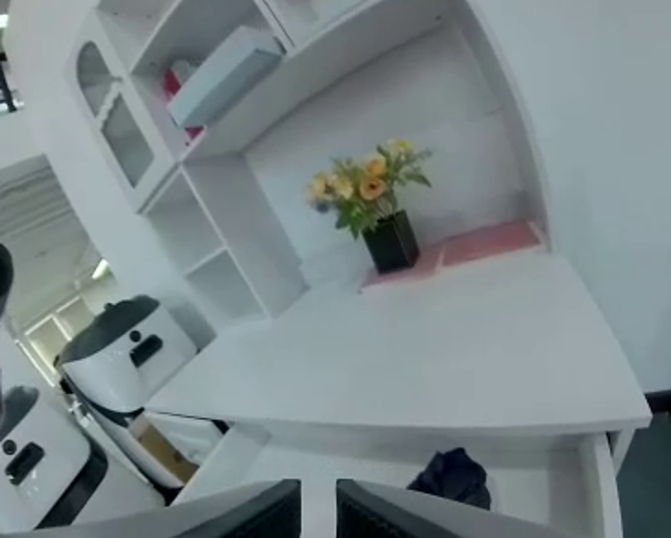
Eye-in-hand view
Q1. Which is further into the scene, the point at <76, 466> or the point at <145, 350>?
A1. point at <145, 350>

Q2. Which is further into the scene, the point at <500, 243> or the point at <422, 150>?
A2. point at <422, 150>

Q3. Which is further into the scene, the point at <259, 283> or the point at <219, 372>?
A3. point at <259, 283>

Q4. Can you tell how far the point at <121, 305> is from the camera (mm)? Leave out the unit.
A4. 981

